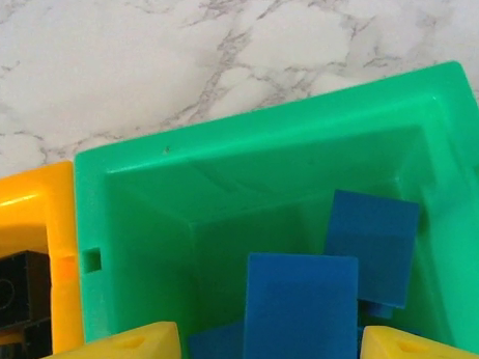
Someone wants to drag the blue lego at (302, 306) to the yellow-orange bin at (18, 213). Do they drag it right or left in the picture?
left
Which direction, right or left, would a robot push the blue brick at (370, 228) to get it to the yellow-orange bin at (18, 213)?
left
On the screen, to get to the blue lego at (302, 306), which vertical direction does the blue brick at (370, 228) need to take?
down
Picture-wise, does getting the yellow-orange bin at (18, 213) to the blue lego at (302, 306) require moving it down or up?
down
